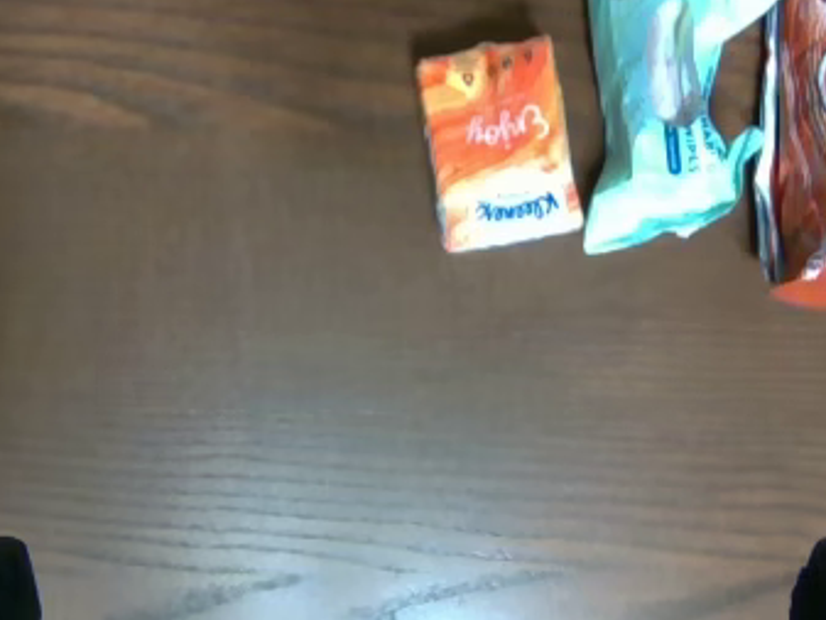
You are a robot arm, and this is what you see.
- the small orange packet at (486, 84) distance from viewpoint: 29.5 centimetres.
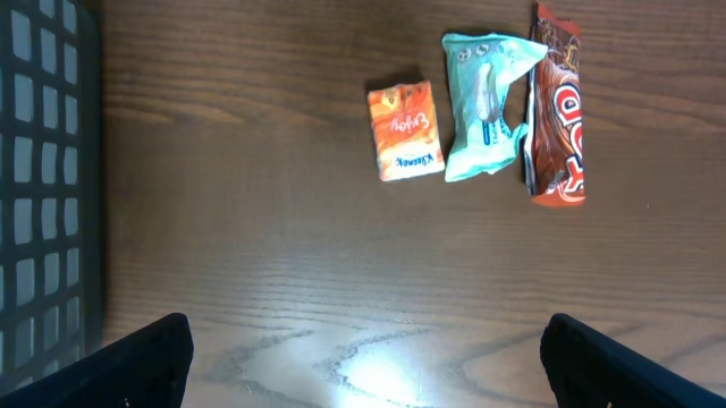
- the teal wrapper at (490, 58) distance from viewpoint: 28.4 centimetres.
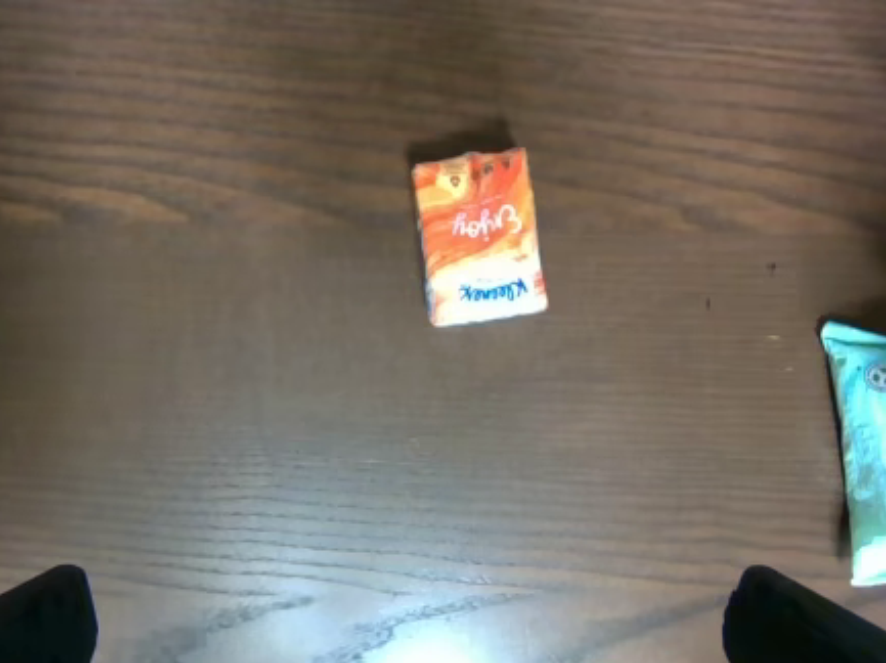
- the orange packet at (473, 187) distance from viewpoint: 29.5 centimetres.
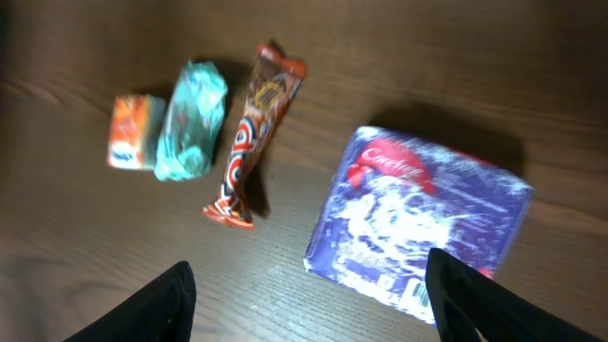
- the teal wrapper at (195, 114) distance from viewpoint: 28.6 centimetres.
